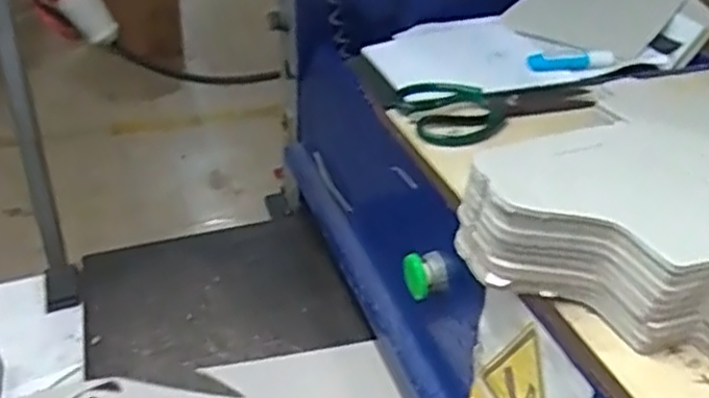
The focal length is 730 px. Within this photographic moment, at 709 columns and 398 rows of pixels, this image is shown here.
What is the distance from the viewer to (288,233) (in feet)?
3.58

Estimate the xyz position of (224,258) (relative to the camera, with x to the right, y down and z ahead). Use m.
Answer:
(-0.182, 0.084, 1.022)

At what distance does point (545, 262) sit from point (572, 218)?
38mm

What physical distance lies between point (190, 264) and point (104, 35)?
38.3 cm

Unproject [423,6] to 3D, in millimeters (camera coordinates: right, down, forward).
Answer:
(96, -266, 1005)

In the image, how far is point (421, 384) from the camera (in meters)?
0.68

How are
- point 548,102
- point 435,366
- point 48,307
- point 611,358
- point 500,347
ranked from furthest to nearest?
1. point 48,307
2. point 548,102
3. point 435,366
4. point 500,347
5. point 611,358

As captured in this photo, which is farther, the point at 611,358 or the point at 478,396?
the point at 478,396

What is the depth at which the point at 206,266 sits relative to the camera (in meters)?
1.00

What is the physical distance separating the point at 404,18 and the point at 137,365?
0.57 meters

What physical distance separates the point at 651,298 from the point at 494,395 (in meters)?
0.17

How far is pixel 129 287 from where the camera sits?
971 millimetres

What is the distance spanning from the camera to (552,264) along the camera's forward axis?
0.47 m

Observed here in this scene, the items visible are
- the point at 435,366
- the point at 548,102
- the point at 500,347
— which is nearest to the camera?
the point at 500,347

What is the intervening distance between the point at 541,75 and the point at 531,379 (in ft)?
1.46

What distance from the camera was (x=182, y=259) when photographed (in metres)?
1.01

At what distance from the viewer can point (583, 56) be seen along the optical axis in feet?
2.76

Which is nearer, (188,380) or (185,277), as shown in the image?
(188,380)

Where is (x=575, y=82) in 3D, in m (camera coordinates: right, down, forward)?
(0.247, -0.130, 0.816)

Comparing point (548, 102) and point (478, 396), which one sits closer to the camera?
point (478, 396)

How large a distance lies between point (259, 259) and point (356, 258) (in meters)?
0.24

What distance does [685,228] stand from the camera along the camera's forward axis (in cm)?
45.0

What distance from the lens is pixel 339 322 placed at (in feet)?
2.93
